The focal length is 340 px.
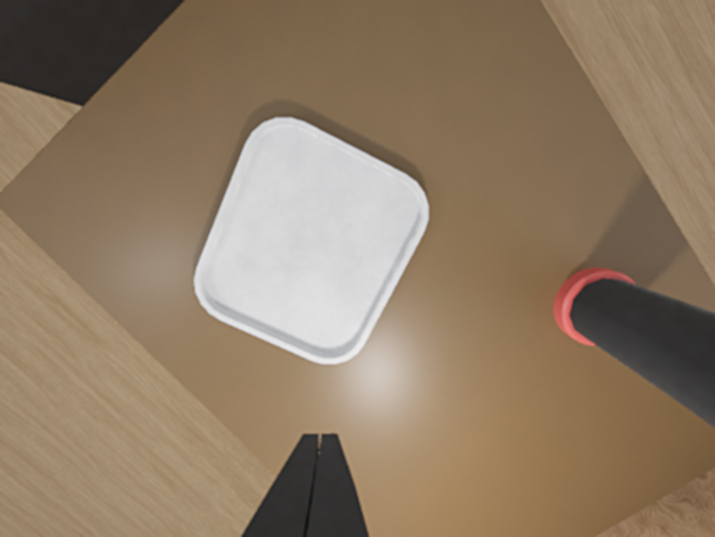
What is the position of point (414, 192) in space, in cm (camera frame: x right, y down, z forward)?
(6.2, -8.4, 38.0)

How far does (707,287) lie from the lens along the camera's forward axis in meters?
0.407

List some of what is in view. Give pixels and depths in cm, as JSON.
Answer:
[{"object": "tray", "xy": [309, 241], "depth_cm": 39.3}]

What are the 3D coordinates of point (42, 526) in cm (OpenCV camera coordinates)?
(-151.0, 123.5, 165.0)

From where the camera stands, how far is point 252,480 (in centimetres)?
158.6

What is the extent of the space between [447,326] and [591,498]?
331 mm

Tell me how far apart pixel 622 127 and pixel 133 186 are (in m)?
1.532

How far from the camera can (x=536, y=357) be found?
0.428m

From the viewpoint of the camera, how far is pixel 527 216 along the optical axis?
389 millimetres

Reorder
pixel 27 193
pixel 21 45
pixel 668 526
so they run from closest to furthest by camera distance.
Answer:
1. pixel 27 193
2. pixel 668 526
3. pixel 21 45

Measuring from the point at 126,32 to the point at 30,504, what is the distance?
2.142 m

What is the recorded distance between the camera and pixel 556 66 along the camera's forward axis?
13.96 inches

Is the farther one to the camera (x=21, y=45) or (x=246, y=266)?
(x=21, y=45)

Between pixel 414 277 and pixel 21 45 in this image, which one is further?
pixel 21 45

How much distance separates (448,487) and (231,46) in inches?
23.50

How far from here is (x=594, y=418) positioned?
447 millimetres

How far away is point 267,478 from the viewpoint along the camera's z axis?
1.584m

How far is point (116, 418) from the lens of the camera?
1.515 m
